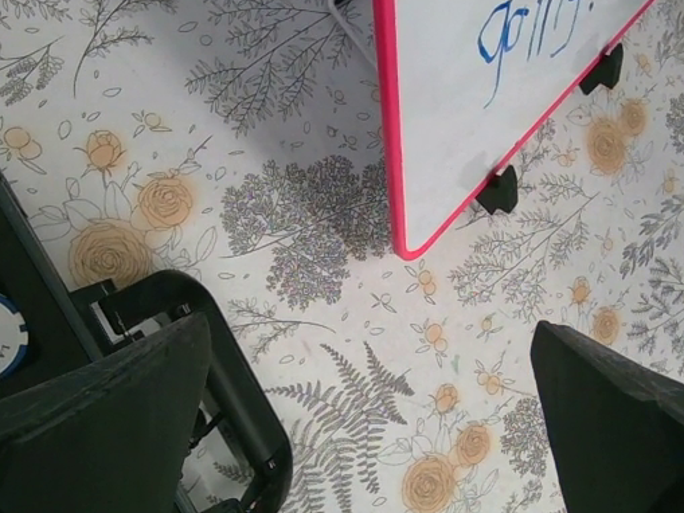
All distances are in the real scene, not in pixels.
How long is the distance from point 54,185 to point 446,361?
0.250 meters

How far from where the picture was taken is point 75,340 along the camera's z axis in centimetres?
24.7

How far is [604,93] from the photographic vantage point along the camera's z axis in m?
0.445

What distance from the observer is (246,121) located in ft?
1.093

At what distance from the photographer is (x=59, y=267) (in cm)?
29.4

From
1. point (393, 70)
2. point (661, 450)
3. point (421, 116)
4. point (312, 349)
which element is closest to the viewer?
point (661, 450)

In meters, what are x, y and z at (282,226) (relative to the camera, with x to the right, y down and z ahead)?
(-0.034, -0.017, 0.339)

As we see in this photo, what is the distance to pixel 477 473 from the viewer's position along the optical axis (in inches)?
15.08

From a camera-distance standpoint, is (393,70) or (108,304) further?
(108,304)

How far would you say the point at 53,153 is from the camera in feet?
0.967

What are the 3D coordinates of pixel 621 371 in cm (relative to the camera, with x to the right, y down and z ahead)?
(5.0, 2.1, 10.0)

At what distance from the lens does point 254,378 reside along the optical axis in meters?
0.314

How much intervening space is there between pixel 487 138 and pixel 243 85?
14.2 cm

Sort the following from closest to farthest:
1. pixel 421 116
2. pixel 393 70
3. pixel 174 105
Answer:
pixel 393 70, pixel 421 116, pixel 174 105

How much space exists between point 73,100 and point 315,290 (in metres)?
0.162

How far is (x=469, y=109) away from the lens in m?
0.284

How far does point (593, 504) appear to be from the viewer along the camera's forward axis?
105 mm

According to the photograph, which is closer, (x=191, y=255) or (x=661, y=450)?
(x=661, y=450)

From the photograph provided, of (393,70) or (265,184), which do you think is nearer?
(393,70)

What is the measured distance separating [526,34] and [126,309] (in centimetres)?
23.6

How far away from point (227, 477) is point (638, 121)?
410 millimetres

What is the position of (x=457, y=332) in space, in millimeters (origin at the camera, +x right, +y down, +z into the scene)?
(78, 51, 382)

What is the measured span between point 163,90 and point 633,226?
363mm
